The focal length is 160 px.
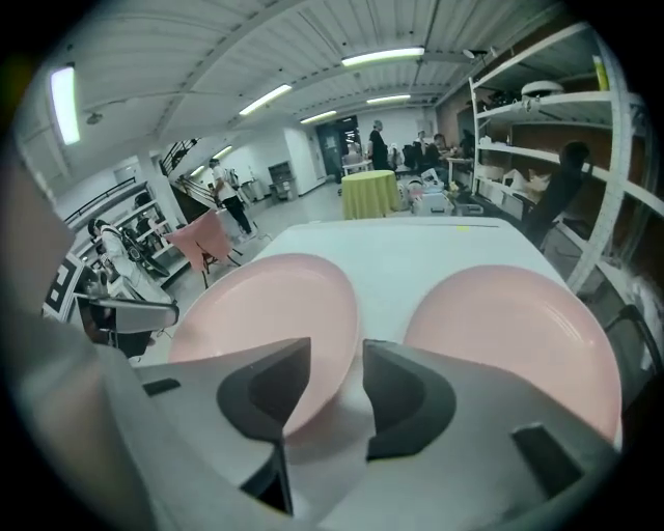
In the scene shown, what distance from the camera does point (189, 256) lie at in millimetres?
1496

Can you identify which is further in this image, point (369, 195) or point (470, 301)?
point (369, 195)

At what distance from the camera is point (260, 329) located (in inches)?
5.98

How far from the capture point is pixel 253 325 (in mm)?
156

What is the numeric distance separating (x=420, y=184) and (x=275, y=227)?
2.911 m

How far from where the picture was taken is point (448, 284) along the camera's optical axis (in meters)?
0.142

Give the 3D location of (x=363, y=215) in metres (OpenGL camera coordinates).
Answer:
(0.343, 0.508, -1.661)

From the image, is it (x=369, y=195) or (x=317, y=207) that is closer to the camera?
(x=369, y=195)

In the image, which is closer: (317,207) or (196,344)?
(196,344)

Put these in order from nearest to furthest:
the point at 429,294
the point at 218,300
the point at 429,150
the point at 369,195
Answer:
the point at 429,294, the point at 218,300, the point at 369,195, the point at 429,150

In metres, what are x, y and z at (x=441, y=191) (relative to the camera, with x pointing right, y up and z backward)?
(1.398, 0.899, -1.670)

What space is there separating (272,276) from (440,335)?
0.708ft

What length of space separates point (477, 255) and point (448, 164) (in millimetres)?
3990

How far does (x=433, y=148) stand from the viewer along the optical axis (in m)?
2.707

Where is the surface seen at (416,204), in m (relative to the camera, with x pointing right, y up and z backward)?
(1.214, 0.817, -2.028)

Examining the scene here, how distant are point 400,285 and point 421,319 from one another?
0.080 meters

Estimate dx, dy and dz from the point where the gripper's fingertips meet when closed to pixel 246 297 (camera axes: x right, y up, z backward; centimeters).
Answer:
(-10.3, 0.7, -7.7)

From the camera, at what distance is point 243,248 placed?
2621 mm

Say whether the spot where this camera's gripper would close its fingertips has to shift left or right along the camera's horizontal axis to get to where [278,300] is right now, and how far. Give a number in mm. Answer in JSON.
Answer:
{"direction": "left", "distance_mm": 65}

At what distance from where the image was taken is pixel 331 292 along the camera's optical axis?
0.214 m

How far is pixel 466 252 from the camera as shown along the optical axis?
21.8 cm

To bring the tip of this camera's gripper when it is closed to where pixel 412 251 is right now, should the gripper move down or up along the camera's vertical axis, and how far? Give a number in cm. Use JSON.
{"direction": "up", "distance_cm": 7.0}

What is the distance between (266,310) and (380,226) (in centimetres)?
29.6

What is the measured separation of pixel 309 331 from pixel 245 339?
0.073 metres

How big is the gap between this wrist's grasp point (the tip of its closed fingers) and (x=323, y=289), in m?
0.115

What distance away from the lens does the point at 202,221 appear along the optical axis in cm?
138.9

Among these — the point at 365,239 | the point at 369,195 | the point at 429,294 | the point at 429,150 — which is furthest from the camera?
the point at 429,150
